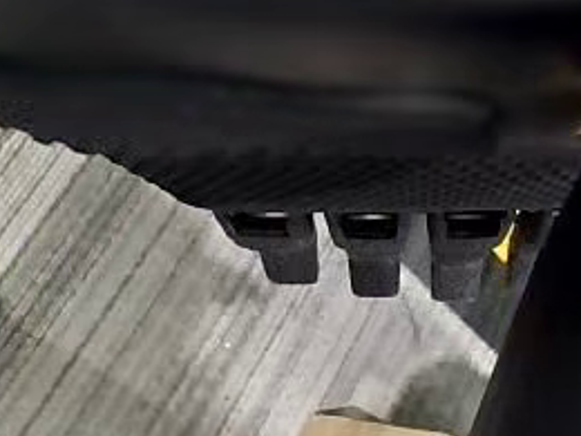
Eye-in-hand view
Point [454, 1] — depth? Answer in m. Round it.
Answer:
About 0.05 m.
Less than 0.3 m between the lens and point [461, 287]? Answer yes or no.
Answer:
Yes.
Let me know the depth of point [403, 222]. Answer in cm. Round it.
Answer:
It's about 16 cm away.
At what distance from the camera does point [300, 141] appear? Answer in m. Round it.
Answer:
It's 0.07 m away.
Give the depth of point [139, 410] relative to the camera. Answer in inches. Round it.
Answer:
Estimated at 20 in.
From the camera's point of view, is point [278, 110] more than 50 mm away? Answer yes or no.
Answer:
Yes.
